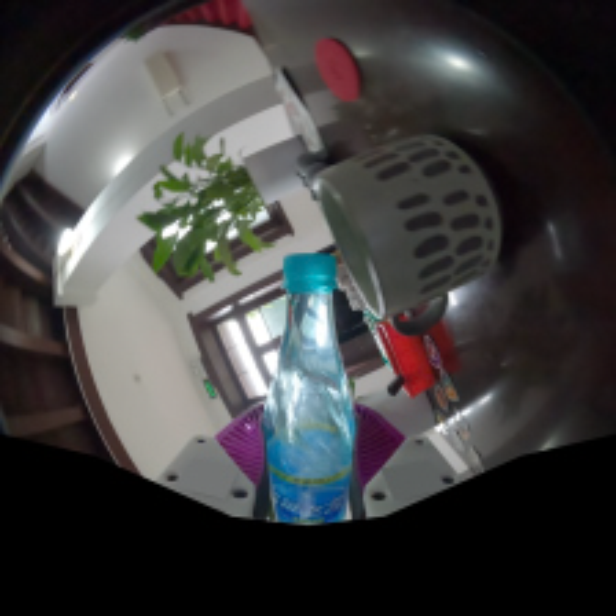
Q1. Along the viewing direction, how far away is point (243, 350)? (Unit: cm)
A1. Looks like 421 centimetres.

